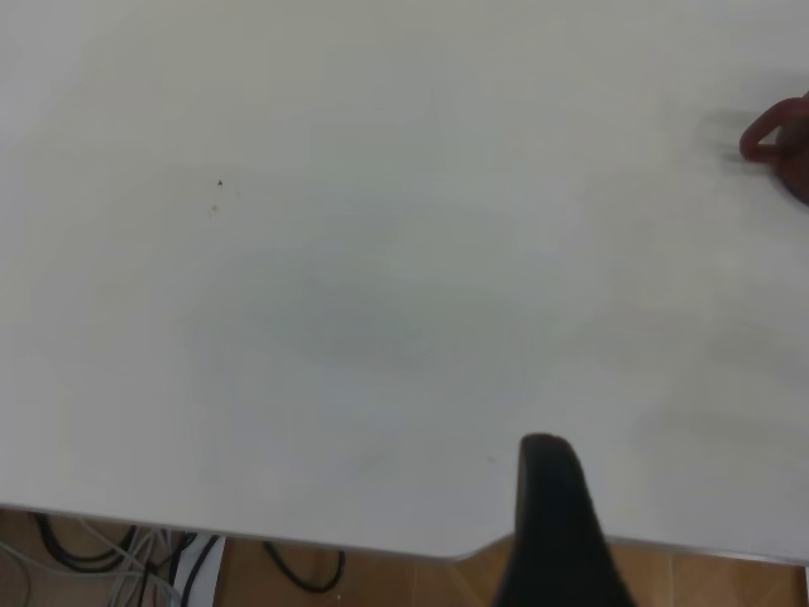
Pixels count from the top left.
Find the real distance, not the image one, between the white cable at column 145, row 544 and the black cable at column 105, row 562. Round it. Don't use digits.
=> Eight centimetres.
